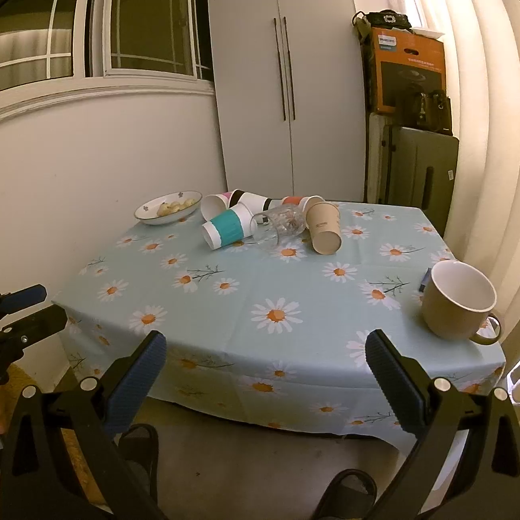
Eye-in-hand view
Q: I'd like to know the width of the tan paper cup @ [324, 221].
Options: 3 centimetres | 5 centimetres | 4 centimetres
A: 5 centimetres
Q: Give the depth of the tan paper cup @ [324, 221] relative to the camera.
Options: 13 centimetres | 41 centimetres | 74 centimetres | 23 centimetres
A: 41 centimetres
